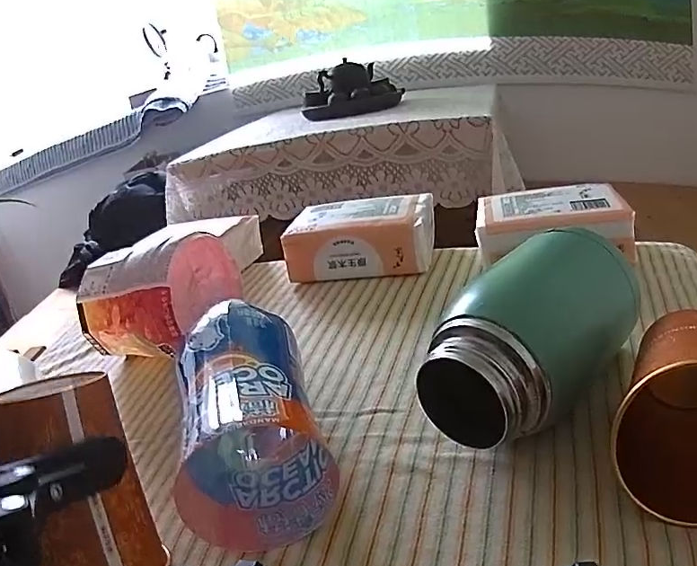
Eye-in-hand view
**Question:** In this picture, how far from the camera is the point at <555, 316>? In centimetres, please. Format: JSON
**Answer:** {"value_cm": 22.5}

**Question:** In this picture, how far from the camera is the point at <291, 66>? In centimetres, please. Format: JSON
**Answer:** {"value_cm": 175.0}

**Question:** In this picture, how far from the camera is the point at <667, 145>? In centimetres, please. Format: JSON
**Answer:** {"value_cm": 154.3}

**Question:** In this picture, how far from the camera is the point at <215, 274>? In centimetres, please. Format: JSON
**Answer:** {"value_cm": 37.5}

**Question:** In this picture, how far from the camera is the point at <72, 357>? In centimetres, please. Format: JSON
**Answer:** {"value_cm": 43.6}

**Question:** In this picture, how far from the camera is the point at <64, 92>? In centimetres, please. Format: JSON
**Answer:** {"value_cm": 262.7}

